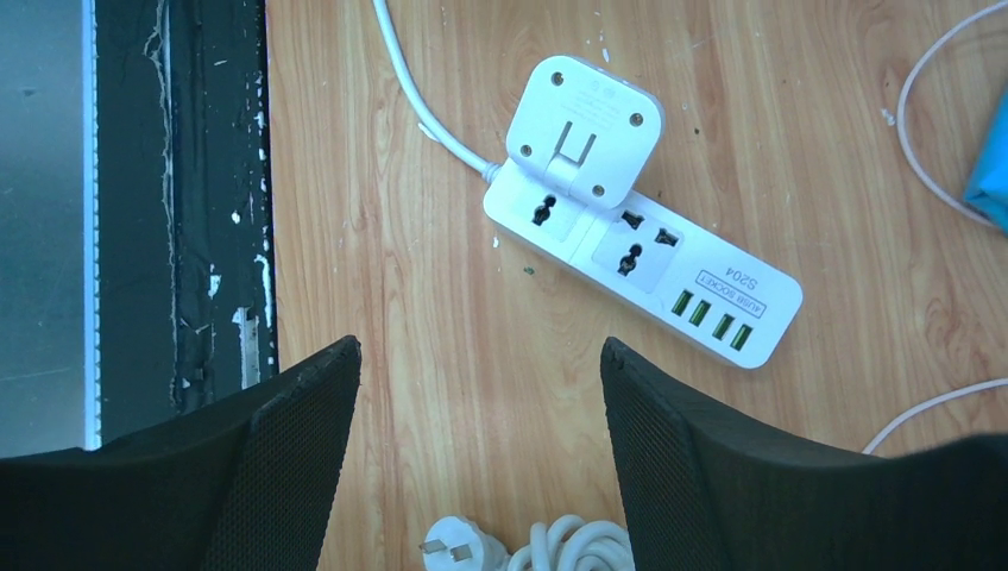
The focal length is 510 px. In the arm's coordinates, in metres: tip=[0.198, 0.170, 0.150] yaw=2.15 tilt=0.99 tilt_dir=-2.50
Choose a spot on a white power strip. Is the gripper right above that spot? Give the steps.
White power strip: pixel (723, 297)
Where the gripper would land: (514, 348)
Gap right in the image ≈ 0.103 m
Gap up in the image ≈ 0.024 m
Image right, in the arm's axes = (cos(yaw), sin(yaw)) = (cos(2.15), sin(2.15)) = (-0.547, 0.837)
Image up, in the arm's axes = (-sin(yaw), cos(yaw)) = (-0.837, -0.547)
Move = gap right × image right + gap up × image up = 0.103 × (-0.547, 0.837) + 0.024 × (-0.837, -0.547) = (-0.076, 0.073) m
New position = tip + move = (0.198, 0.170) + (-0.076, 0.073) = (0.122, 0.243) m
Length of the move = √((-0.076)² + 0.073²) = 0.105 m
Lined up (within 0.02 m)? 0.105 ≥ 0.02, so no
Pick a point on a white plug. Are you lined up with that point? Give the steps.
White plug: pixel (460, 547)
Where the gripper would land: (514, 348)
Gap right in the image ≈ -0.025 m
Gap up in the image ≈ -0.098 m
Image right, in the arm's axes = (cos(yaw), sin(yaw)) = (cos(2.15), sin(2.15)) = (-0.547, 0.837)
Image up, in the arm's axes = (-sin(yaw), cos(yaw)) = (-0.837, -0.547)
Move = gap right × image right + gap up × image up = -0.025 × (-0.547, 0.837) + (-0.098) × (-0.837, -0.547) = (0.096, 0.033) m
New position = tip + move = (0.198, 0.170) + (0.096, 0.033) = (0.294, 0.203) m
Length of the move = √(0.096² + 0.033²) = 0.102 m
Lined up (within 0.02 m)? 0.102 ≥ 0.02, so no
